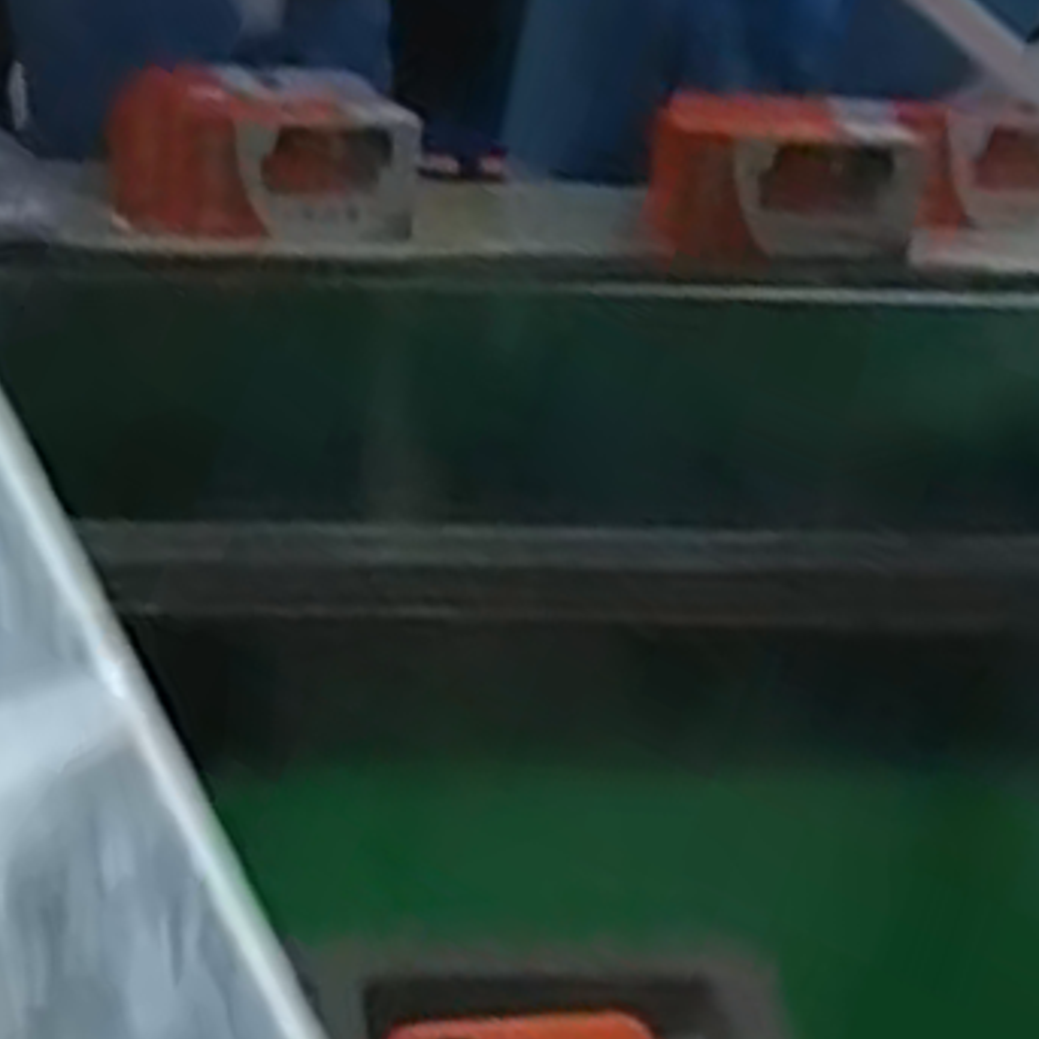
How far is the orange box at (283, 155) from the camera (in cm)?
153.9
